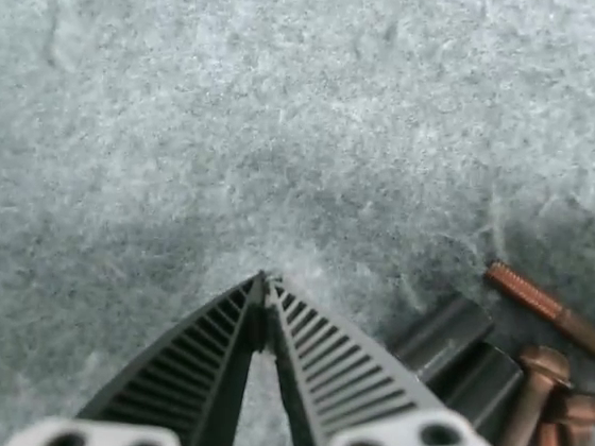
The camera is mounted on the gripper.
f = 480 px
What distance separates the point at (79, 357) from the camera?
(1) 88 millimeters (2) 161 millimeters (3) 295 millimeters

2

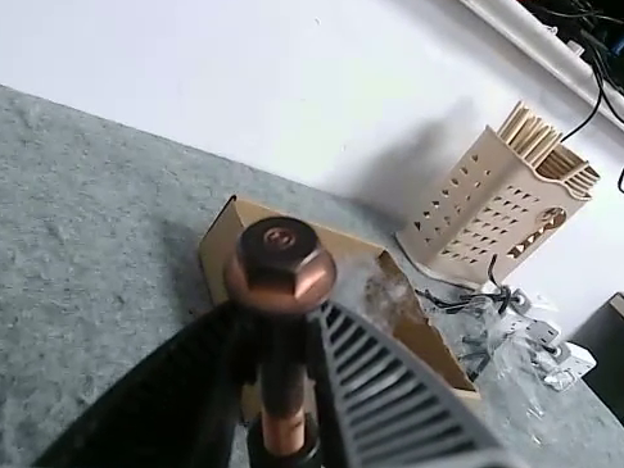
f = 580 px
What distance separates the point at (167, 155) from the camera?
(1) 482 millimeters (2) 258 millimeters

1

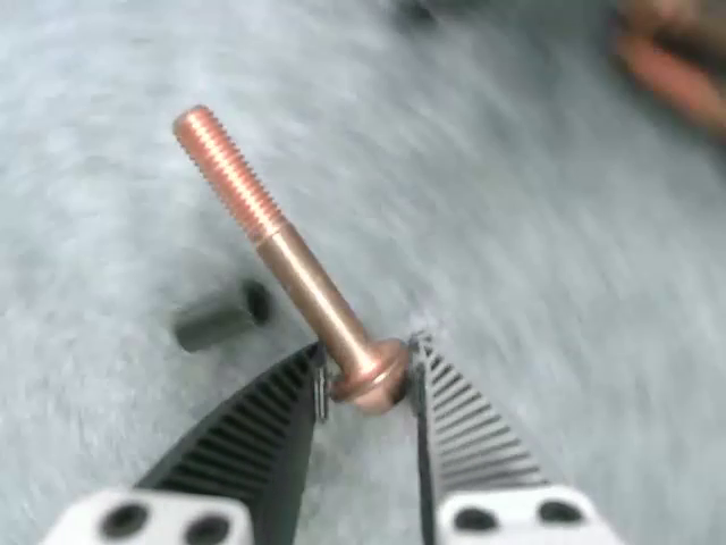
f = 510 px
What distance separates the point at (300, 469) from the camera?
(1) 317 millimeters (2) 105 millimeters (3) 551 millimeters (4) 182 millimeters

2

